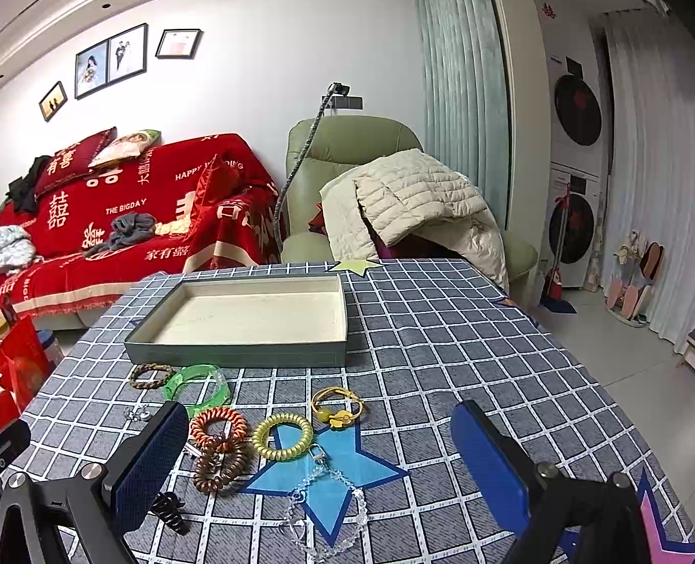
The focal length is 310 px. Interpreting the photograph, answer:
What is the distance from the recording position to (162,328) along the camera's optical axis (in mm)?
417

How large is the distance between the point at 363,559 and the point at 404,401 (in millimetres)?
169

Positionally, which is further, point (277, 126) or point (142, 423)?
point (277, 126)

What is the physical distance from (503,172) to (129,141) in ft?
6.923

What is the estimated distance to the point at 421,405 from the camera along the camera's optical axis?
0.291 meters

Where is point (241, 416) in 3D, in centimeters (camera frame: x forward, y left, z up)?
(26.2, 9.9, -12.6)

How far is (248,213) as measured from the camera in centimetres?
112.8

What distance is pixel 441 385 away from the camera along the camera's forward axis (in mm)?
319

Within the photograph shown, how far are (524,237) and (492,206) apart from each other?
247 mm

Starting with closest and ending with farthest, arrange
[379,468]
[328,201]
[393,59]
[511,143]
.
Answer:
1. [379,468]
2. [328,201]
3. [511,143]
4. [393,59]

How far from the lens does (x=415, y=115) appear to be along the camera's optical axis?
6.104 ft

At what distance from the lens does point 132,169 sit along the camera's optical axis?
58.81 inches

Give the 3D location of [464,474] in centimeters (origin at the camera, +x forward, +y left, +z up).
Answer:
(21.1, -10.2, -15.6)

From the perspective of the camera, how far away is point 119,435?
224mm

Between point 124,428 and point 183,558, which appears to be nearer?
point 183,558

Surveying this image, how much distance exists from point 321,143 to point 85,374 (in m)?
1.402

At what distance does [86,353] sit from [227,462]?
33.1 cm

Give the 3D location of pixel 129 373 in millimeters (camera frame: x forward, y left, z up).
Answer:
(316, 279, -113)

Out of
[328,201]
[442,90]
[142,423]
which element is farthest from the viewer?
[442,90]

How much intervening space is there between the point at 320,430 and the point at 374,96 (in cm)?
205.5

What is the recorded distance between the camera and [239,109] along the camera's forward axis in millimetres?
1700

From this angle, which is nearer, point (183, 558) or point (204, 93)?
point (183, 558)

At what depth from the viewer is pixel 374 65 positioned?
1701 millimetres
